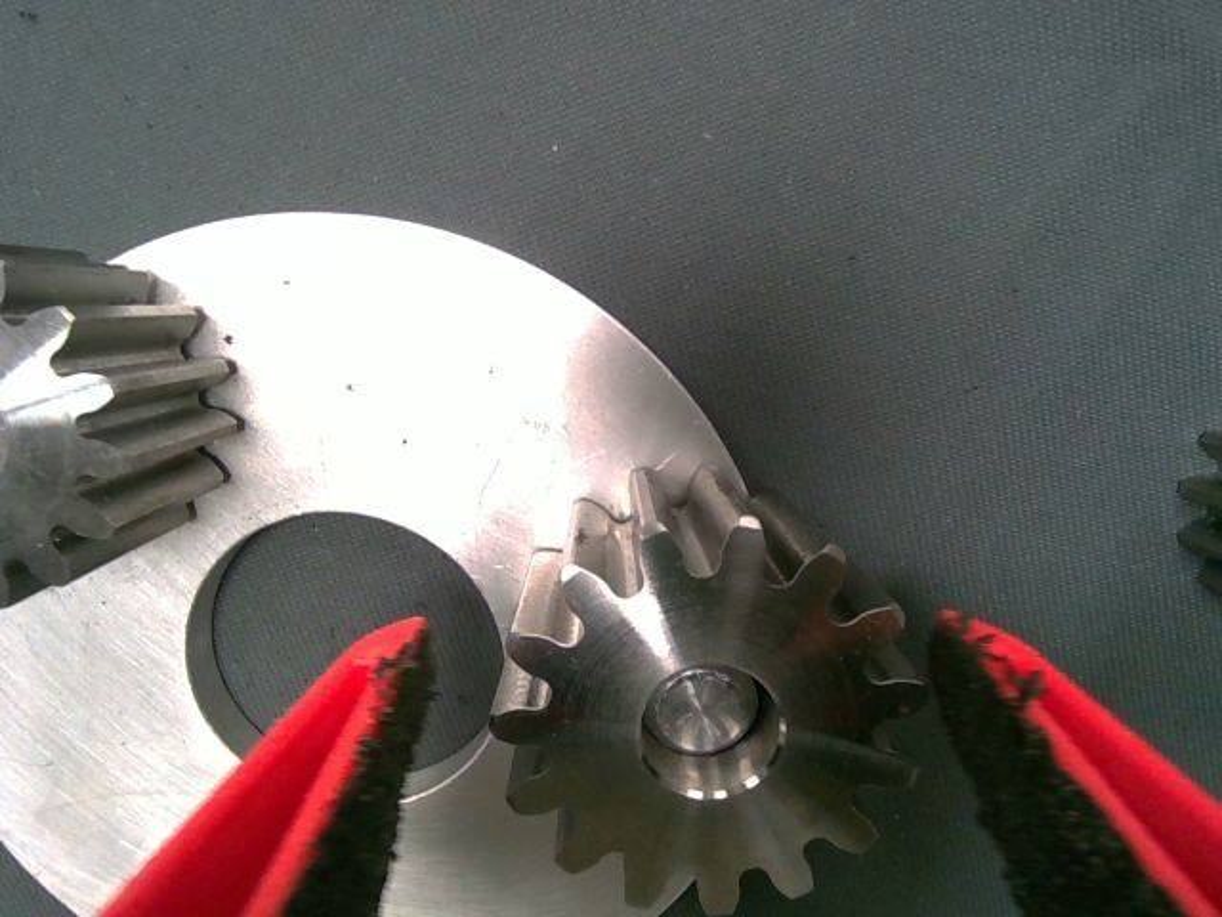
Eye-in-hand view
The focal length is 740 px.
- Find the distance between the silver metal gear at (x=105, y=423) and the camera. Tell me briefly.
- About 8.8 cm from the camera.
